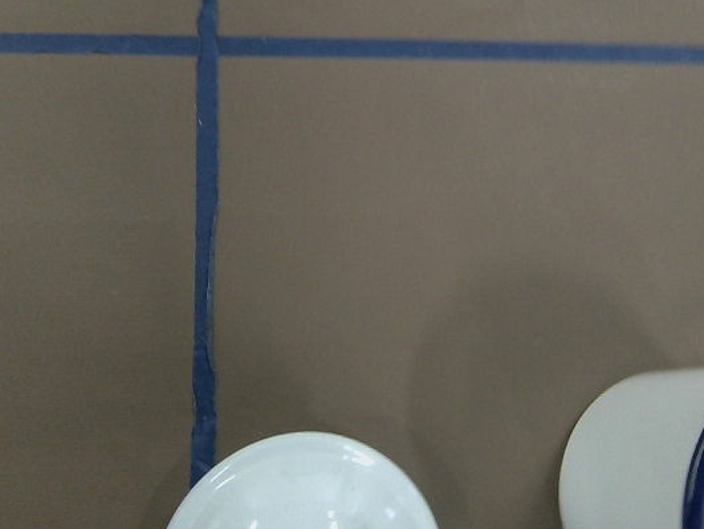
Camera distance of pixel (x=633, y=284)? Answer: 31.0 cm
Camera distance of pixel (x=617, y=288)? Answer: 30.8 cm
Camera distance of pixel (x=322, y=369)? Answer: 28.0 cm
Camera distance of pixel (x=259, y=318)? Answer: 28.1 cm
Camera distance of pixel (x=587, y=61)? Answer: 33.2 cm
